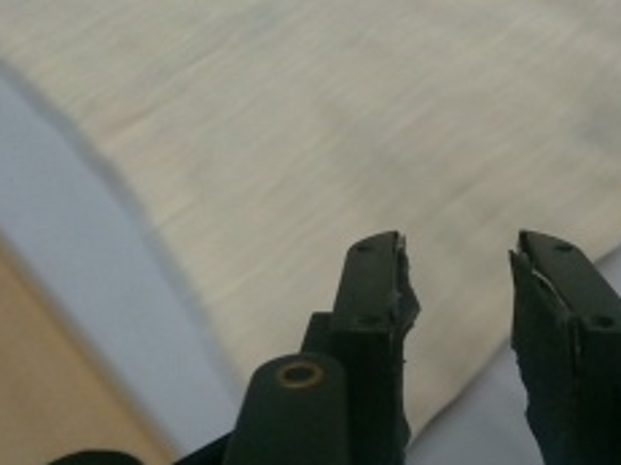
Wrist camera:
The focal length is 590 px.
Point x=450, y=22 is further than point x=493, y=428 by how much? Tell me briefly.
My estimate is 2.8in.
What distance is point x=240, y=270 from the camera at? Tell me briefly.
That's 7.2in.
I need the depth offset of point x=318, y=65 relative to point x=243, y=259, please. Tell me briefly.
1.3in more distance.
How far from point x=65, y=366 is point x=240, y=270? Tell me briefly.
About 2.2in, straight-line.
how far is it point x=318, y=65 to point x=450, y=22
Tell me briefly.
Close to 2.0in.
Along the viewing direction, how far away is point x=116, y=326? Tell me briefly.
About 7.1in from the camera.
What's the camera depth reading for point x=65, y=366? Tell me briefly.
Approximately 7.0in.
